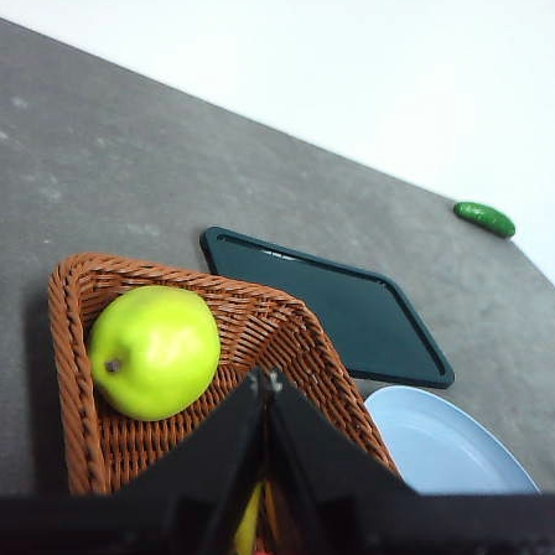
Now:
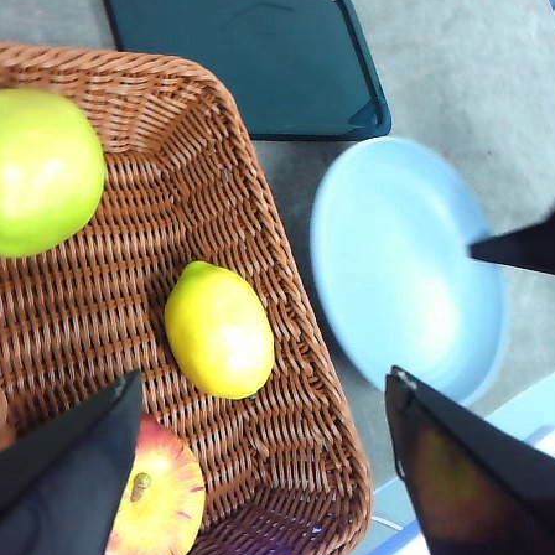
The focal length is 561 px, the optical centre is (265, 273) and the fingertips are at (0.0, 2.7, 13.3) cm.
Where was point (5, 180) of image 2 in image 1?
[150, 338]
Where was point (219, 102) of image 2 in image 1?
[307, 320]
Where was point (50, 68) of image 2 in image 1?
[181, 282]
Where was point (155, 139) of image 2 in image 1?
[251, 355]
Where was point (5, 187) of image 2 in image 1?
[150, 342]
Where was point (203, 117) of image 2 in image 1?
[293, 333]
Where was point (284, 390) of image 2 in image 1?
out of view
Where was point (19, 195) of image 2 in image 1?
[160, 348]
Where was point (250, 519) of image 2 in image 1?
out of view
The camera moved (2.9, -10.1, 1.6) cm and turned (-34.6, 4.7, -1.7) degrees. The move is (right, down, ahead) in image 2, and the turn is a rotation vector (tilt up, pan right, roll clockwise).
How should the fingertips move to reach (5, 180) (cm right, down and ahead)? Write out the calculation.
In image 1: (150, 338)
Lens distortion: small
With the camera's turn undone = (150, 338) rotated by (34.6, -4.7, 1.7) degrees = (85, -33)
Shift in y = -33 - 180 = -213 px
Pixels from centre = -33 - 273 = -306 px
Depth = (focal length · move down - pixels from centre · move ahead) / shift = (561 · (-10.1) - (-306) · 1.6) / (-213) = (-5666.1 - (-489.6)) / (-213) = -5176.5 / (-213) = 24.3 cm
Right of the camera = (x - centre x) · depth / focal length = (5 - 265) · 24.3 / 561 = -11.3 cm
Down from the camera = (y - centre y) · depth / focal length = (180 - 273) · 24.3 / 561 = -4.0 cm
From the fingertips = (right, down, depth) - fingertips = (-11.3, -4.0, 24.3) - (0.0, 2.7, 13.3) = (-11.3, -6.7, 11.0) cm
Between the fingers? no
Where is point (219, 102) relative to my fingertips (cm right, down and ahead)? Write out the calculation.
In image 1: (307, 320)
Lens distortion: small
With the camera's turn undone = (307, 320) rotated by (34.6, -4.7, 1.7) degrees = (266, -47)
Shift in y = -47 - 102 = -149 px
Pixels from centre = -47 - 273 = -320 px
Depth = (focal length · move down - pixels from centre · move ahead) / shift = (561 · (-10.1) - (-320) · 1.6) / (-149) = (-5666.1 - (-512)) / (-149) = -5154.1 / (-149) = 34.6 cm
Right of the camera = (x - centre x) · depth / focal length = (219 - 265) · 34.6 / 561 = -2.8 cm
Down from the camera = (y - centre y) · depth / focal length = (102 - 273) · 34.6 / 561 = -10.5 cm
From the fingertips = (right, down, depth) - fingertips = (-2.8, -10.5, 34.6) - (0.0, 2.7, 13.3) = (-2.8, -13.2, 21.3) cm
Between the fingers? no
